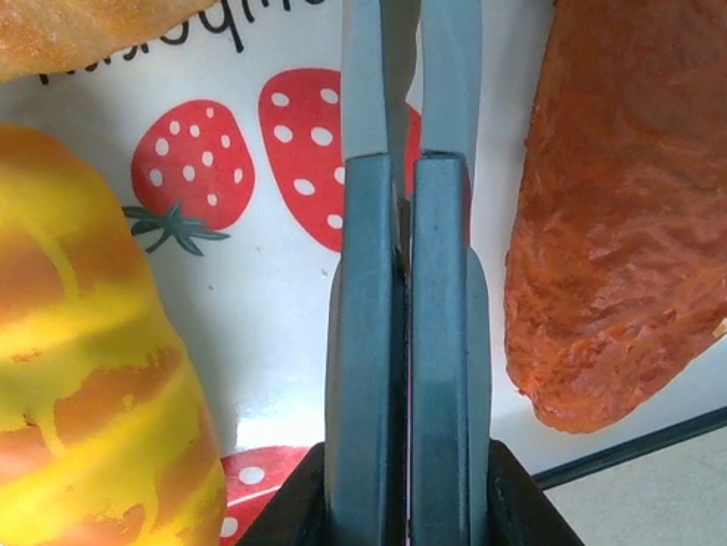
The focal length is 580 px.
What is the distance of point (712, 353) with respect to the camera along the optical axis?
0.190 m

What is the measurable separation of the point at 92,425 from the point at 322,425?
73mm

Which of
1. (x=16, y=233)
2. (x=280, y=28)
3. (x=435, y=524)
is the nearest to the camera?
(x=435, y=524)

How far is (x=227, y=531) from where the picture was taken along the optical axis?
0.188 m

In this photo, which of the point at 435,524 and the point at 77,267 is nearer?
the point at 435,524

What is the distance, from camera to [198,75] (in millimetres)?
155

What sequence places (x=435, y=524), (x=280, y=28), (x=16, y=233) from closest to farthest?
1. (x=435, y=524)
2. (x=16, y=233)
3. (x=280, y=28)

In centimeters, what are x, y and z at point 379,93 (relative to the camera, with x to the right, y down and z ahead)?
(0.3, -2.7, 8.6)

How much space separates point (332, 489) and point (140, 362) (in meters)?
0.077

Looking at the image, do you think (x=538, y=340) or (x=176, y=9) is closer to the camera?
(x=176, y=9)

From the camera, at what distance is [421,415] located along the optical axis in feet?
0.249

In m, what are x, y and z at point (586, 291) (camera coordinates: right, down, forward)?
(0.056, 0.005, 0.143)

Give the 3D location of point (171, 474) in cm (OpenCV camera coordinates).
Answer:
(-4.8, 5.0, 14.6)

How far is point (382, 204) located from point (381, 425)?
31 mm

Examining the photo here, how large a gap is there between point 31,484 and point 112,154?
0.083 m

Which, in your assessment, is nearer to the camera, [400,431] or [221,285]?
[400,431]

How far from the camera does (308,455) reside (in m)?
0.092

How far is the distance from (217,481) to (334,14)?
13.1cm

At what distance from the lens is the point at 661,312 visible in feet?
0.485

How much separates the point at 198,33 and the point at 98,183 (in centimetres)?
4.7

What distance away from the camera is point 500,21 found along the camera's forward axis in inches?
6.20

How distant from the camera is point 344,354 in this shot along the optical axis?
8.0cm

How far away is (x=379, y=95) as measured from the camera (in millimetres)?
86
